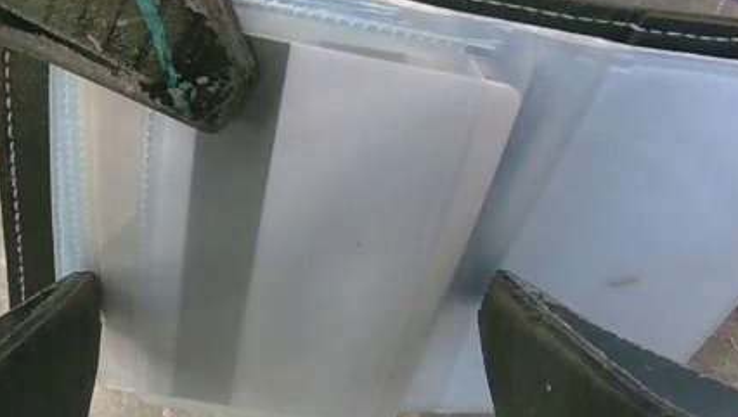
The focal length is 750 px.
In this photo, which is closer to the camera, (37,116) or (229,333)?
(37,116)

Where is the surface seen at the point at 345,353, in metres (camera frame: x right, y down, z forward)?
(-0.005, 0.028, 0.144)

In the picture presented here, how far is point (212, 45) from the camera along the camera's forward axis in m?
0.106

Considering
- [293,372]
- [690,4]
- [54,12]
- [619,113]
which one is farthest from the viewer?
[690,4]

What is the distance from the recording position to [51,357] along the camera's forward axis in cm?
11.2

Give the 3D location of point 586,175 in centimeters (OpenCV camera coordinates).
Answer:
(3.7, -0.6, 13.3)

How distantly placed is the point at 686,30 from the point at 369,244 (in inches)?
2.40

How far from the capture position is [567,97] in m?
0.123

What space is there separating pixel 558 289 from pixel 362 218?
0.150 feet

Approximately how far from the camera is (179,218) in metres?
0.125

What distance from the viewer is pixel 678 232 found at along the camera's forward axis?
14.1cm

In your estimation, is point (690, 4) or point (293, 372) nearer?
point (293, 372)

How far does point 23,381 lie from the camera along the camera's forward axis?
0.101m

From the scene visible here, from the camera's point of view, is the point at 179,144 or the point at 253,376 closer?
the point at 179,144

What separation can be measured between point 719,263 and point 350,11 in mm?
86

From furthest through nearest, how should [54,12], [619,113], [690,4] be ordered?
1. [690,4]
2. [619,113]
3. [54,12]

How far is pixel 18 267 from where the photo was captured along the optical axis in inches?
5.34

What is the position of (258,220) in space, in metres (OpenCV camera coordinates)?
(-0.019, 0.002, 0.126)

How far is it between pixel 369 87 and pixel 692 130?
0.055 metres

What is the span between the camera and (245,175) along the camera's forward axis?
122 mm

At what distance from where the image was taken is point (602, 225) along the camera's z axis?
0.140m

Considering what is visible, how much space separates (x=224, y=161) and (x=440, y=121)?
0.035 meters

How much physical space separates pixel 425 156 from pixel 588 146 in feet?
0.095
